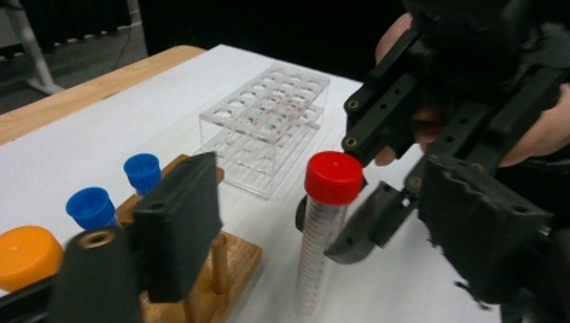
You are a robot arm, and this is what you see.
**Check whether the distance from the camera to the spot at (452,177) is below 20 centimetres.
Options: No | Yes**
Yes

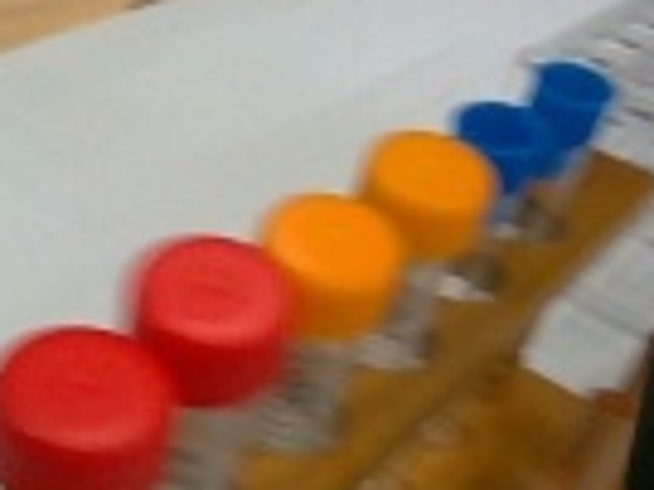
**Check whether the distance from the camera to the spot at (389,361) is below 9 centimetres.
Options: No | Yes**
No

